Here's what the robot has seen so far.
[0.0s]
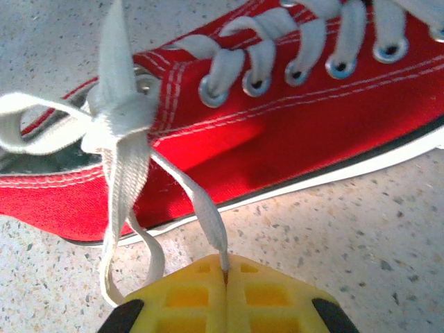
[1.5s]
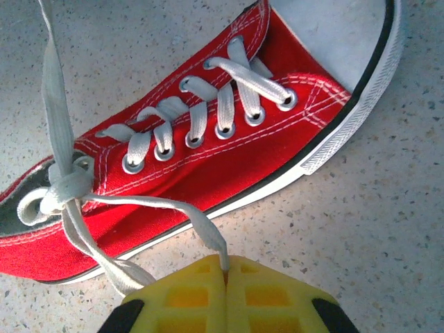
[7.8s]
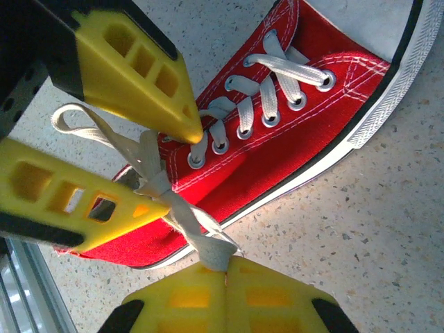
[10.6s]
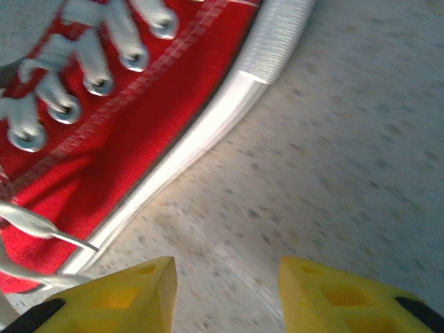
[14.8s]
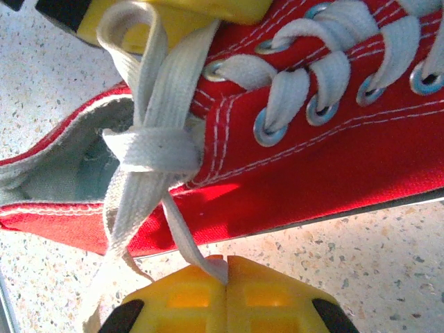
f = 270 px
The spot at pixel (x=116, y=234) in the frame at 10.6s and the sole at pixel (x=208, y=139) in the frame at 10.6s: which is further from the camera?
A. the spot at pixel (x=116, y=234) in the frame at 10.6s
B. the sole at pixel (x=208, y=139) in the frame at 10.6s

A

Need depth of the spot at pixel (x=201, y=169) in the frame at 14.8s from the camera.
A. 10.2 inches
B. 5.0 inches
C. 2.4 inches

C

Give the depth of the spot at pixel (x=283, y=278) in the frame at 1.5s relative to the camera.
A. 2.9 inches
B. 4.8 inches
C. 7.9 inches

A

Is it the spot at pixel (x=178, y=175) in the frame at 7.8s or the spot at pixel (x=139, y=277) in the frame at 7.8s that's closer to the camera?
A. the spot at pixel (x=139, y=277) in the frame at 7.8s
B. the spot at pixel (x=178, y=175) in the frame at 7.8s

B

